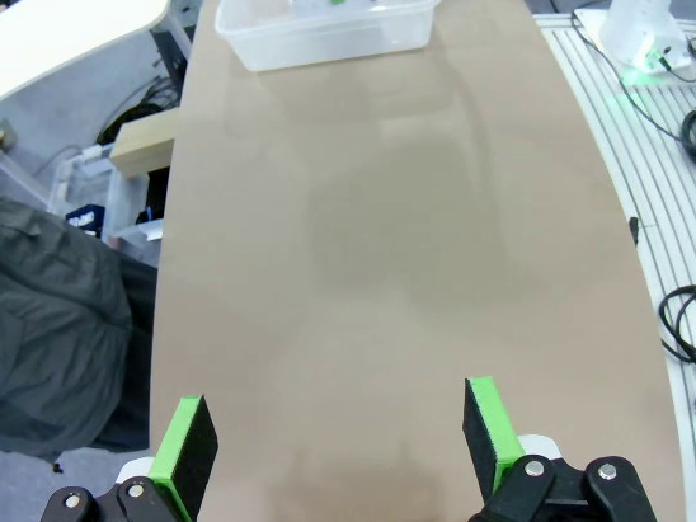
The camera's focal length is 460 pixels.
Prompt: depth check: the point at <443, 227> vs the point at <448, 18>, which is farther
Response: the point at <448, 18>

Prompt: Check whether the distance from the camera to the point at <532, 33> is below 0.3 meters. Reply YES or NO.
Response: NO

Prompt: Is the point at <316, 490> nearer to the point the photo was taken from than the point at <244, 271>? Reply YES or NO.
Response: YES

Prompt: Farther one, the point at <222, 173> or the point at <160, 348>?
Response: the point at <222, 173>

